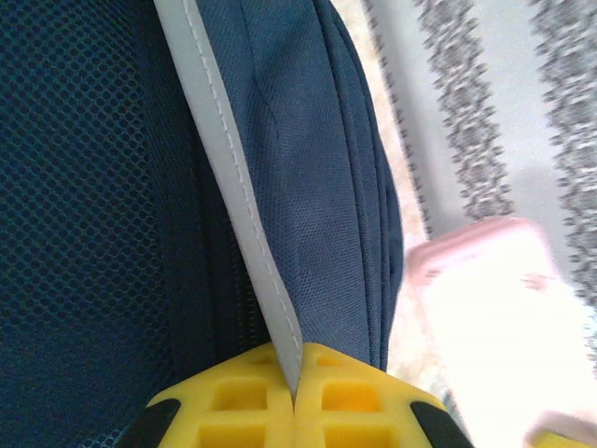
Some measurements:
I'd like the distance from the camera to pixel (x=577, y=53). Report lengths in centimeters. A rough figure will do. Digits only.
44
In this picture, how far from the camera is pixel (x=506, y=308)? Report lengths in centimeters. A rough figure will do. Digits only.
25
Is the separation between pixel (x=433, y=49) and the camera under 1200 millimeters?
yes
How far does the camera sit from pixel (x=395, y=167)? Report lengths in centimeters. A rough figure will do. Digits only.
53
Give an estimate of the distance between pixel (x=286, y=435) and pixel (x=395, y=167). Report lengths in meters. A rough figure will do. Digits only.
0.51
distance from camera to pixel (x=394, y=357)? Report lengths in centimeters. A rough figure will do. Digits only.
49
